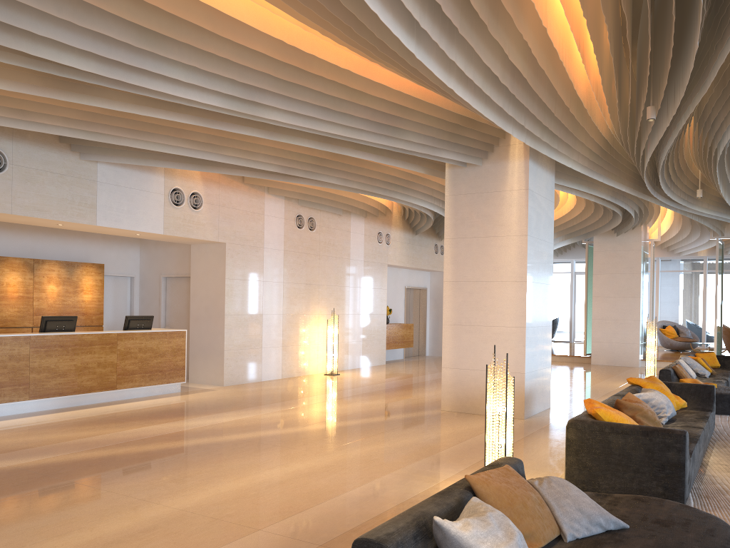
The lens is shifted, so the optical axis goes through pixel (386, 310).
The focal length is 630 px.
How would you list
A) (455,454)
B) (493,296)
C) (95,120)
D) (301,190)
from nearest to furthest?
(455,454) < (95,120) < (493,296) < (301,190)

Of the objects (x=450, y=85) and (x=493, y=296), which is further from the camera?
(x=493, y=296)

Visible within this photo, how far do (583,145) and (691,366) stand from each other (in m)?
5.19

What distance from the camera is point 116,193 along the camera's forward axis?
31.1 ft

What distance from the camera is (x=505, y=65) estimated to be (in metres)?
6.13

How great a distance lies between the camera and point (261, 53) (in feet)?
20.1

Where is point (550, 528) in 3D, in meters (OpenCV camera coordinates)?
(0.83, 1.10, 3.21)

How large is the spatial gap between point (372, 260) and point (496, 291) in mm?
7288

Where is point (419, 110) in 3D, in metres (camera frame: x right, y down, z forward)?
(0.39, -2.38, 7.53)

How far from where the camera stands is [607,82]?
7.46m

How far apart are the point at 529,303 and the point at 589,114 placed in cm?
254

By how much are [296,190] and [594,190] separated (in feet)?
18.6

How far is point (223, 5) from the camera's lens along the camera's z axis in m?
5.25

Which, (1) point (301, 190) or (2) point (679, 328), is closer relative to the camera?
(1) point (301, 190)

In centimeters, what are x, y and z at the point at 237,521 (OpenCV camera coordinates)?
(-103, 145, 435)

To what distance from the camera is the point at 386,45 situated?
544 cm

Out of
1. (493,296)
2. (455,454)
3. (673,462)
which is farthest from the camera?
(493,296)

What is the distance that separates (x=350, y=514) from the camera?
456 cm

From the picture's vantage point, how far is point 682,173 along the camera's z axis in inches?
429

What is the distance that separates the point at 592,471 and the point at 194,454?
3.74m

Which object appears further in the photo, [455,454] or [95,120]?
[95,120]

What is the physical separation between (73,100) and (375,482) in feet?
15.8

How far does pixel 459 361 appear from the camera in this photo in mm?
9075
